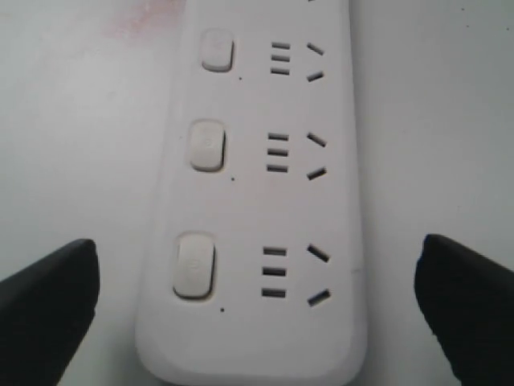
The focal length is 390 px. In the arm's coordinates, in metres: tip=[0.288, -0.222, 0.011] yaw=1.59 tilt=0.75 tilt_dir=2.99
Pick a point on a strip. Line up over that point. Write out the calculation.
Strip: at (265, 202)
Spot straight below the gripper: (260, 281)
Offset right in the picture ≈ 0.001 m
Offset up in the picture ≈ 0.025 m
Picture right, in the arm's axes = (cos(yaw), sin(yaw)) = (cos(1.59), sin(1.59)) = (-0.019, 1.000)
Picture up, in the arm's axes = (-sin(yaw), cos(yaw)) = (-1.000, -0.019)
Move = offset right × picture right + offset up × picture up = 0.001 × (-0.019, 1.000) + 0.025 × (-1.000, -0.019) = (-0.025, 0.001) m
Target = tip + move = (0.288, -0.222) + (-0.025, 0.001) = (0.263, -0.221) m
Distance to move = √((-0.025)² + 0.001²) = 0.025 m
Lined up before the move (within 0.02 m)? 0.025 ≥ 0.02, so no
